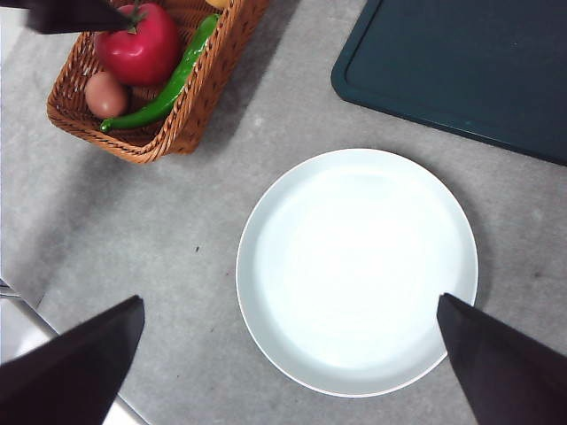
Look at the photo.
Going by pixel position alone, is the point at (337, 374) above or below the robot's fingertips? below
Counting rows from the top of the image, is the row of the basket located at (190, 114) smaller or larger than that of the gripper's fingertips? smaller
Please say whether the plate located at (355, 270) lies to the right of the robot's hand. yes
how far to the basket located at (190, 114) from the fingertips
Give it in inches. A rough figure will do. 12in
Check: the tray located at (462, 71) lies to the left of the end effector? no
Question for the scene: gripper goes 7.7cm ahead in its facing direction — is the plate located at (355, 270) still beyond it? yes
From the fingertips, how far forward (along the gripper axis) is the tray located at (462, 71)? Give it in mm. 231mm
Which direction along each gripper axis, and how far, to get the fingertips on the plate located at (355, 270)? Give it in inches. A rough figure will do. 2in right, 3in down, 7in forward
